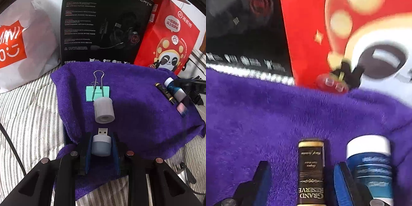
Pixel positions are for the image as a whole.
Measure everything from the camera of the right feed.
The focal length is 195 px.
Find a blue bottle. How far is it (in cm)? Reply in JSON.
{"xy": [371, 171], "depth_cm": 12.9}
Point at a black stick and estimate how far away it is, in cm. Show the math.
Pixel: (310, 184)
Opposite edges: (297, 184), (324, 182)
Apparent size = sqrt((324 - 297)^2 + (184 - 182)^2) = 27 px
Real size ≈ 2.2 cm
Depth = focal length * real size / apparent size = 195 * 2.2 / 27 = 15.9 cm
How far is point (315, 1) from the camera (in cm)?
12.5
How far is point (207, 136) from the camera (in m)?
0.192
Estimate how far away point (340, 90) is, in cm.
18.3
